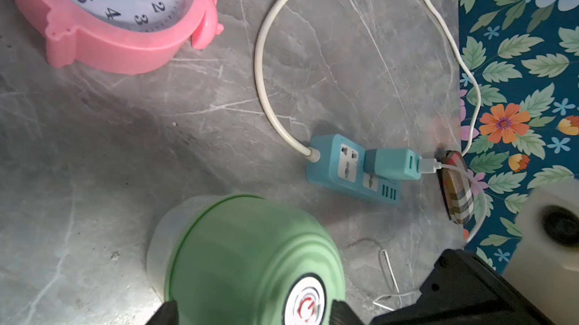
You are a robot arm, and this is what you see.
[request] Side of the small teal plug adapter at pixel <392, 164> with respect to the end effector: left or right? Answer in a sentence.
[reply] Aligning the TCP with the small teal plug adapter at pixel <392, 164> requires a shift to the right.
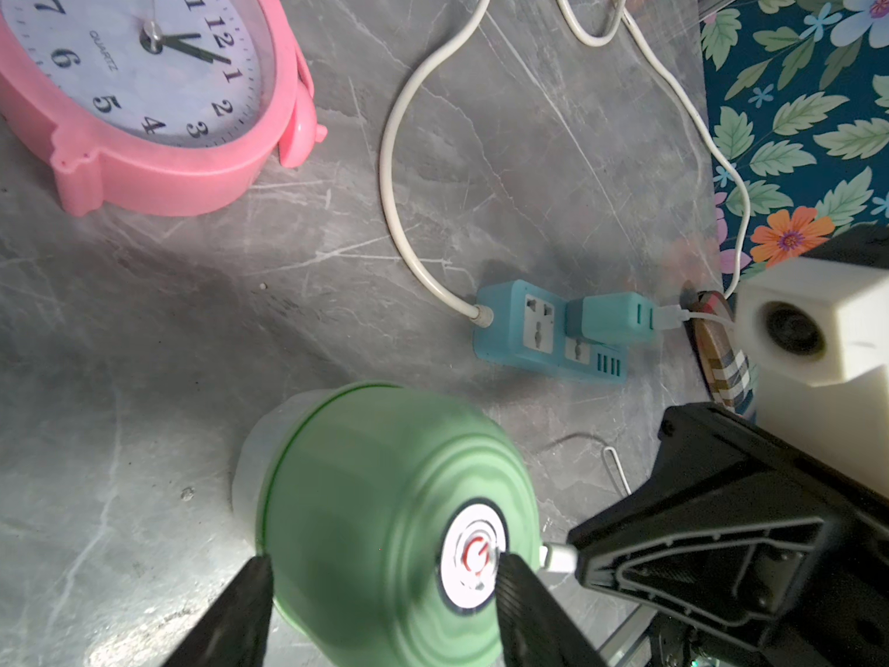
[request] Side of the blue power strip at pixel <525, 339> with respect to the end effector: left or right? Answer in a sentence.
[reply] Aligning the TCP with the blue power strip at pixel <525, 339> requires a shift to the right.
